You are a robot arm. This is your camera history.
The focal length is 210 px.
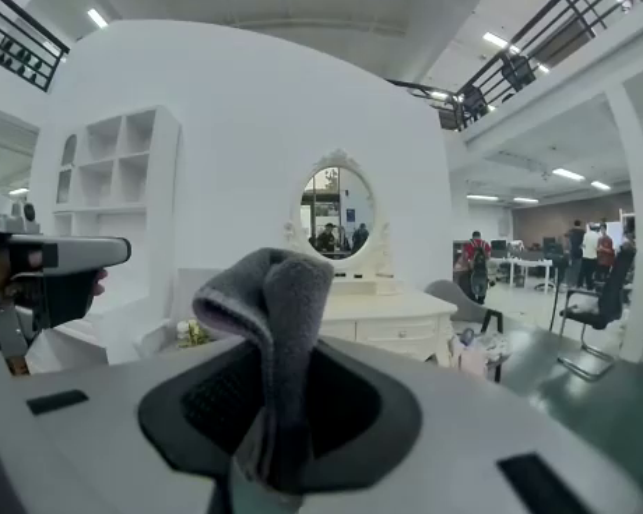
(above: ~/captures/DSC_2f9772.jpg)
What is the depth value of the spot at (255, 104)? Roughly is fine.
1.1 m
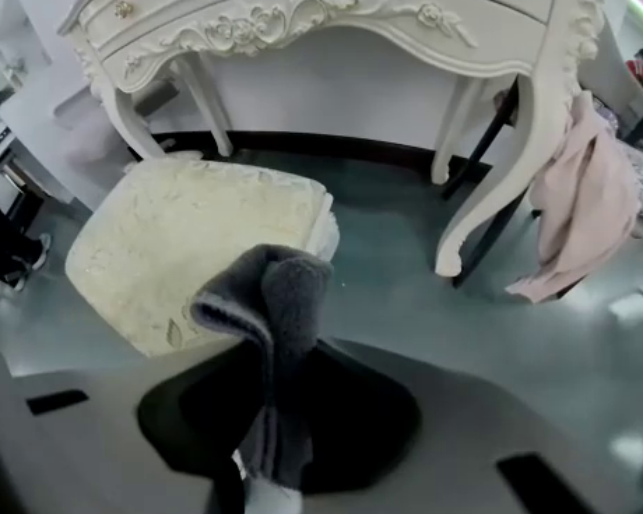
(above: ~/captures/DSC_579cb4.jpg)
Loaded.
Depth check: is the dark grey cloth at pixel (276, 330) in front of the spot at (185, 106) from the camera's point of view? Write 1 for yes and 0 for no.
1
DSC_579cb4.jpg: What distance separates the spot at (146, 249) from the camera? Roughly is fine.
0.2 m
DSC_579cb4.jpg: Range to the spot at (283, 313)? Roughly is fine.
0.1 m
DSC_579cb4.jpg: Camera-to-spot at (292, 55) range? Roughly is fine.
0.5 m
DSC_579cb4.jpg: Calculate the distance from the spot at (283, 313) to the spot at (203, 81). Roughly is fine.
0.9 m
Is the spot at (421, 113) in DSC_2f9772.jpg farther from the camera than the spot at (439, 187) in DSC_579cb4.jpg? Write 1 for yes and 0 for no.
1
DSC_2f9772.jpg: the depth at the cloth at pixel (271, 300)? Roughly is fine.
0.1 m
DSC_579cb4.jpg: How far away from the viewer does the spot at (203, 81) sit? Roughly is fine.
0.6 m
